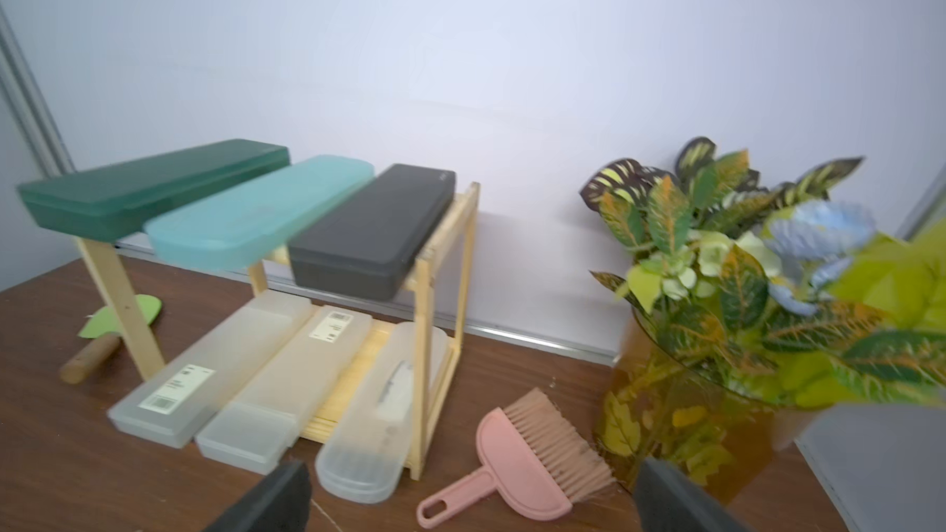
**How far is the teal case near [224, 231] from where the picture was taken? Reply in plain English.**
Roughly 9.2 in.

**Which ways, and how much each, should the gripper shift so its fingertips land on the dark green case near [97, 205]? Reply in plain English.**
9.5 in left, 1.0 in up and 6.6 in forward, gripper frame.

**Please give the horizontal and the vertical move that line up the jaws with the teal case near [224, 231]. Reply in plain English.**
6.1 in left and 0.4 in up.

